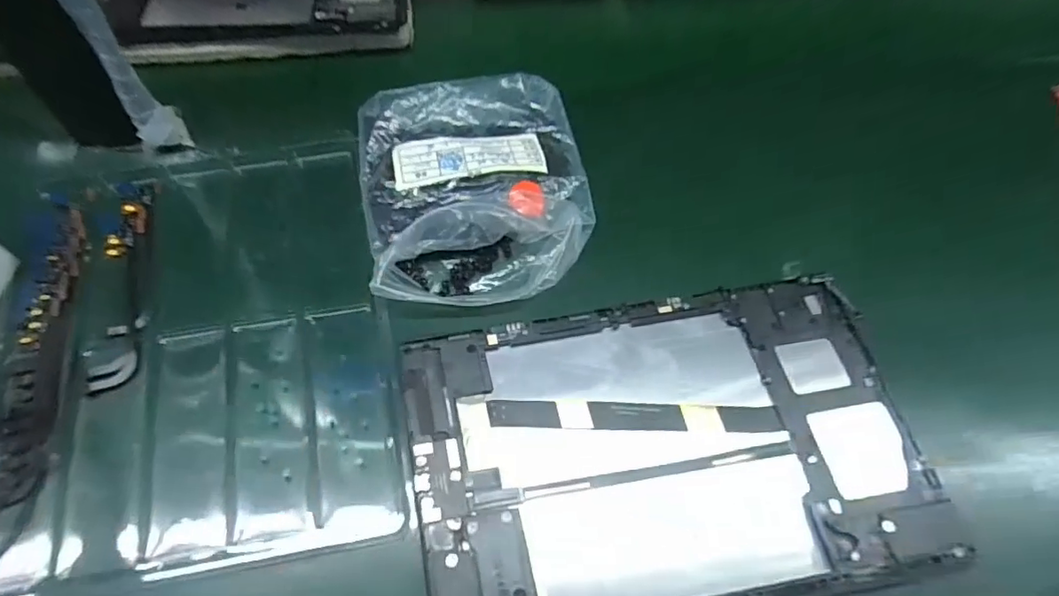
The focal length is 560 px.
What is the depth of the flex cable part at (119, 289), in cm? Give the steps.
Edge pixels: (130, 183), (111, 390)
True span ≈ 12.6 cm
Apparent span = √((130 − 111)² + (390 − 183)²) = 208 px
Depth = focal length × true span / apparent span = 560 × 12.6 / 208 = 33.9 cm
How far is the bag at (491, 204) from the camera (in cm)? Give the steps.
Edge pixels: (360, 190), (590, 190)
True span ≈ 14.7 cm
Apparent span = 590 − 360 = 230 px
Depth = focal length × true span / apparent span = 560 × 14.7 / 230 = 35.8 cm
